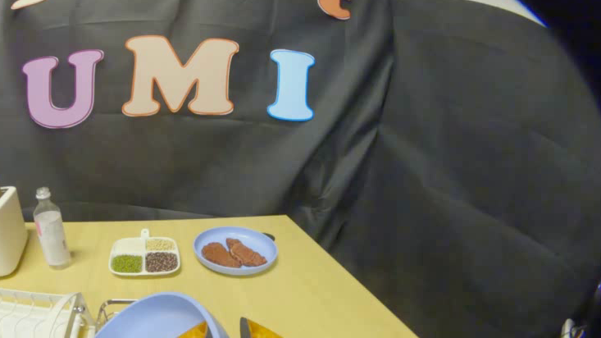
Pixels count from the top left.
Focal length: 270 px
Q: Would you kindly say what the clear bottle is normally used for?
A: Holding liquid
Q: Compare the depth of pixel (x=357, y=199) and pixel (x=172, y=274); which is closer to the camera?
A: pixel (x=172, y=274)
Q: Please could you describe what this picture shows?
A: A light wooden table holds a bottle, a white divided dish of small grains or seeds, a blue plate with brown meat-like pieces, a blue bowl and a white wire rack, in front of a black cloth with the colourful letters U, M and I, while orange gripper tips show at the bottom edge.
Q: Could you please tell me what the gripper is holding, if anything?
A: The gripper doesn't appear to be holding anything.
